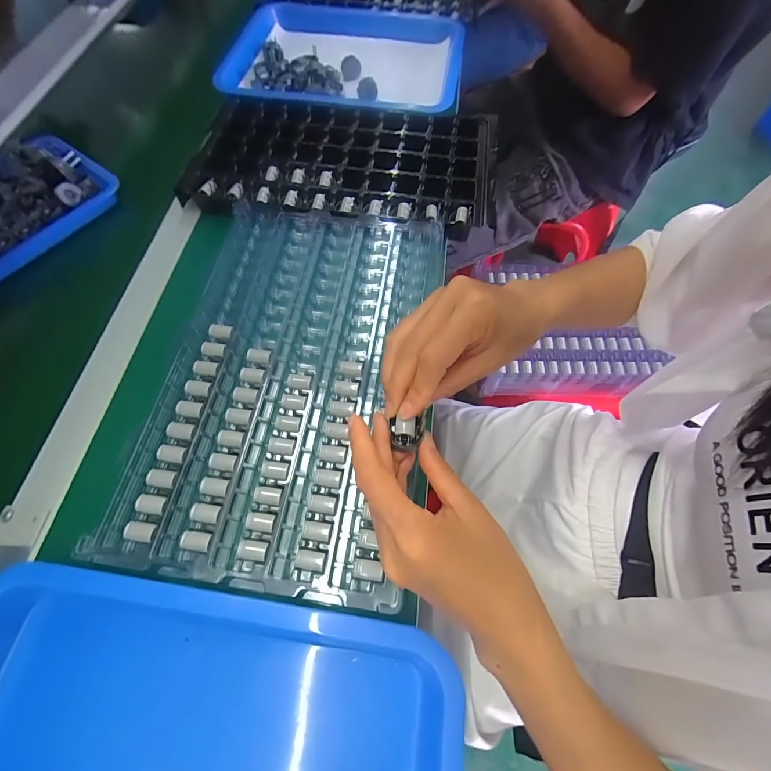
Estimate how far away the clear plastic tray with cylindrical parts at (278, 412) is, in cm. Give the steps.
Opposite edges: (281, 212), (238, 590)
True size ≈ 34.6 cm
Size in pixels = √((281 - 238)² + (590 - 212)²) = 380 px
Focal length ≈ 370 px
Depth = focal length × true size / size in pixels = 370 × 34.6 / 380 = 33.7 cm
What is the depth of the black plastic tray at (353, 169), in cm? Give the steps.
Opposite edges: (188, 163), (490, 188)
True size ≈ 36.4 cm
Size in pixels = √((490 - 188)² + (188 - 163)²) = 303 px
Depth = focal length × true size / size in pixels = 370 × 36.4 / 303 = 44.4 cm
